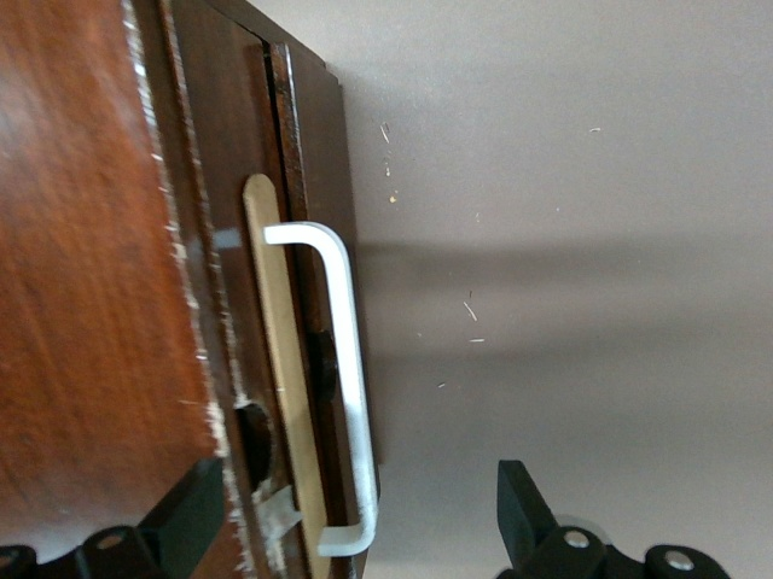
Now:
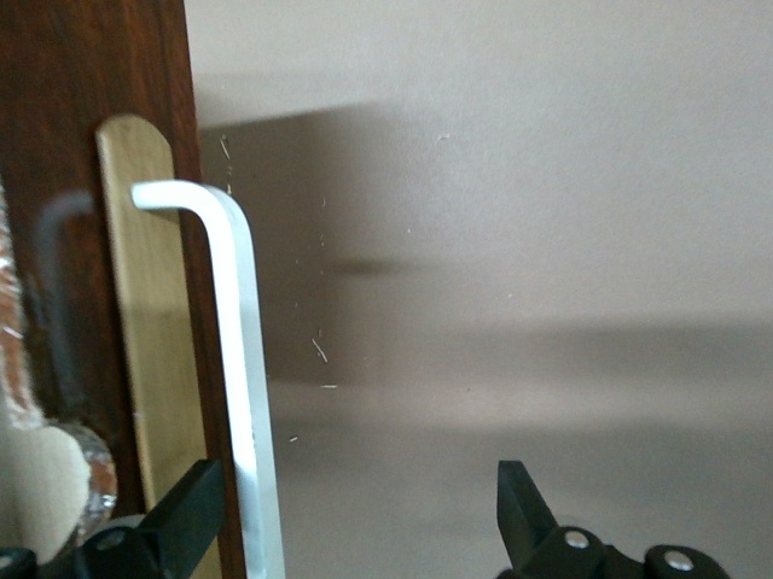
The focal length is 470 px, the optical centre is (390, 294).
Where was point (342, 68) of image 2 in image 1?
[505, 62]
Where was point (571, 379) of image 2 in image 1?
[682, 322]
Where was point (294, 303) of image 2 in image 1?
[447, 271]
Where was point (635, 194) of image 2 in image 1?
[749, 177]
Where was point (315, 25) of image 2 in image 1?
[481, 21]
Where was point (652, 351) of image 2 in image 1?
[747, 298]
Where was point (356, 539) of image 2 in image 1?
[494, 459]
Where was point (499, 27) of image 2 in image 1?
[651, 32]
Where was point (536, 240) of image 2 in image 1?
[665, 215]
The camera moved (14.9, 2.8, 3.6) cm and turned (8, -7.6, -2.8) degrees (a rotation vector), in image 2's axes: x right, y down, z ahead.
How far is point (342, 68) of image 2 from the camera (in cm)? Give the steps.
Match in image 1: (505, 62)
Lens distortion: small
With the camera's turn undone = (505, 62) rotated by (-8, 7.6, 2.8) degrees = (575, 138)
Disparity in x = 575 − 342 = 233 px
Pixels from centre = 575 − 390 = 185 px
Depth = (focal length × move right − pixels from centre × move ahead) / disparity = (470 × 14.9 − 185 × 3.6) / 233 = (7003 − 666) / 233 = 6337 / 233 = 27.2 cm
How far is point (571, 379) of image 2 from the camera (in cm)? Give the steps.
Match in image 1: (682, 322)
Lens distortion: small
With the camera's turn undone = (682, 322) rotated by (-8, 7.6, 2.8) degrees = (781, 413)
Disparity in x = 781 − 571 = 210 px
Pixels from centre = 781 − 390 = 391 px
Depth = (focal length × move right − pixels from centre × move ahead) / disparity = (470 × 14.9 − 391 × 3.6) / 210 = (7003 − 1407.6) / 210 = 5595.4 / 210 = 26.6 cm
